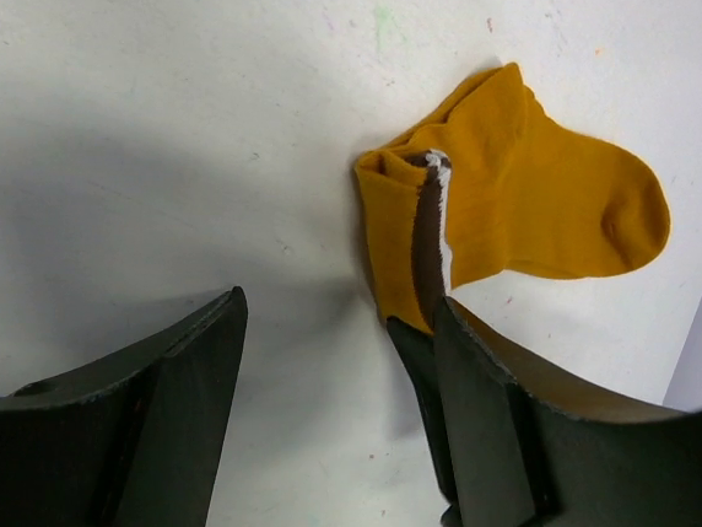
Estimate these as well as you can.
[INFO] axial distance tip to the sock: 2.9 inches
[INFO] required lateral move for the sock: right
